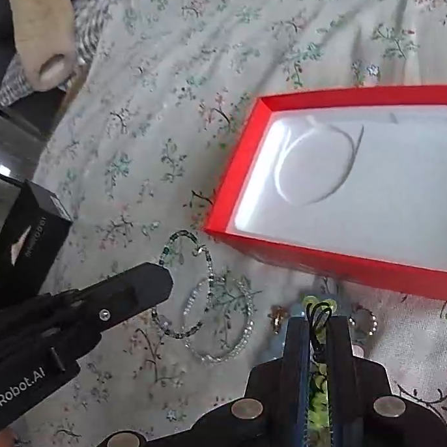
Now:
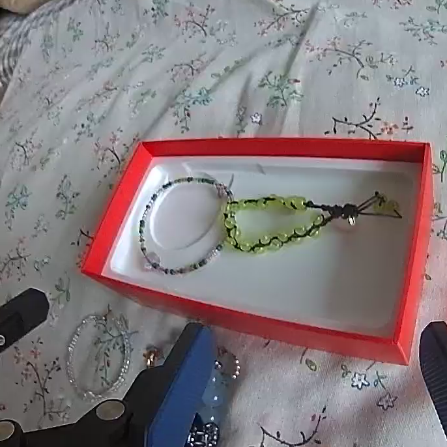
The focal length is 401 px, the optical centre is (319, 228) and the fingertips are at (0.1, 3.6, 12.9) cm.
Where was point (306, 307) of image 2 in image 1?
out of view
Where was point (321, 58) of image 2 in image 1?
[432, 9]
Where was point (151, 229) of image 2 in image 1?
[277, 184]
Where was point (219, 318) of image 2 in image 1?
[355, 272]
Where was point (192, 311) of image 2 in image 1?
[325, 265]
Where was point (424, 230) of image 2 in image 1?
out of view
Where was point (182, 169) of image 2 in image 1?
[307, 122]
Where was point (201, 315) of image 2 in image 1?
[334, 271]
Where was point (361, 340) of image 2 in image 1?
out of view
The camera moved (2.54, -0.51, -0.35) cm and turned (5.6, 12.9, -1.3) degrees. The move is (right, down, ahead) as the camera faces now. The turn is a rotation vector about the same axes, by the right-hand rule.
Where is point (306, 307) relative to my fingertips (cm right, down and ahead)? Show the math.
Match in image 1: out of view, so can't triangulate
Depth by eye: about 17.7 cm
Right of the camera = (x - centre x) * depth / focal length = (306 - 319) * 17.7 / 401 = -0.6 cm
Down from the camera = (y - centre y) * depth / focal length = (307 - 228) * 17.7 / 401 = 3.5 cm
From the fingertips = (right, down, depth) - fingertips = (-0.6, 3.5, 17.7) - (0.1, 3.6, 12.9) = (-0.7, -0.1, 4.8) cm
Is that point where the fingertips would close? no
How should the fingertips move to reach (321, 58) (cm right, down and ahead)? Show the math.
Match in image 1: (432, 9)
Lens distortion: too large to triangulate
Depth by eye: about 30.5 cm
Right of the camera: about 0.2 cm
Down from the camera: about -13.7 cm
From the fingertips = (right, down, depth) - fingertips = (0.2, -13.7, 30.5) - (0.1, 3.6, 12.9) = (0.1, -17.3, 17.6) cm
Is that point where the fingertips would close? no
